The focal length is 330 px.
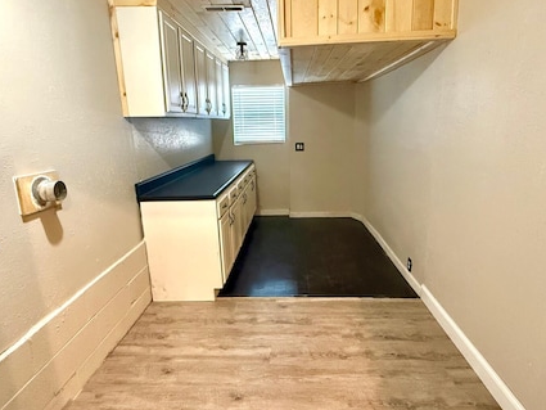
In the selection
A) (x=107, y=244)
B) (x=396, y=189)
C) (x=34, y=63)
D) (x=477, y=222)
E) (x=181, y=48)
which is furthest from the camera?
(x=396, y=189)

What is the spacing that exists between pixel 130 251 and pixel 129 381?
86 cm

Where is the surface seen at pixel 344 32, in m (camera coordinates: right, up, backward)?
(0.44, 1.06, -1.98)

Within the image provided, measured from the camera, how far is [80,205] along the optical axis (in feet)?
6.07

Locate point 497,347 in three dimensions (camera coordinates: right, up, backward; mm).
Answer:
(1117, -703, -1642)

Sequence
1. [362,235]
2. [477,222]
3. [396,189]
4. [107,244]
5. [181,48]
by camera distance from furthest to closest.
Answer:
[362,235] > [396,189] > [181,48] > [107,244] > [477,222]

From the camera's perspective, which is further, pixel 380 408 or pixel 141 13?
pixel 141 13

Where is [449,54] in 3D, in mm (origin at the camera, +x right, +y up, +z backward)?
(1107, 949, -2022)

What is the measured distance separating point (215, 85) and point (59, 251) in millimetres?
2705

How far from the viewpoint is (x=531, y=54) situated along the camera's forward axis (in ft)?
4.34

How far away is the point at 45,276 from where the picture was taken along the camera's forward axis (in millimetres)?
1605

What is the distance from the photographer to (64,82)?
1710 millimetres

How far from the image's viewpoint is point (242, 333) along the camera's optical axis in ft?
7.43

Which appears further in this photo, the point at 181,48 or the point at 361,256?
the point at 361,256

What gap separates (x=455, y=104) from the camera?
1.97m

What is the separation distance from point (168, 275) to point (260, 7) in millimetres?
2198

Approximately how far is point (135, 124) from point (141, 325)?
1.46m

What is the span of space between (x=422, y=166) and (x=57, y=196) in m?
2.38

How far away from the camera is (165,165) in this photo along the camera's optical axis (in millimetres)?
3058

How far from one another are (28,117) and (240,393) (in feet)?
5.50

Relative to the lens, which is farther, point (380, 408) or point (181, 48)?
point (181, 48)

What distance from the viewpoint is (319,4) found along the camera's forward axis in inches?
77.5

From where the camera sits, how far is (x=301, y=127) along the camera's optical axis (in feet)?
15.3
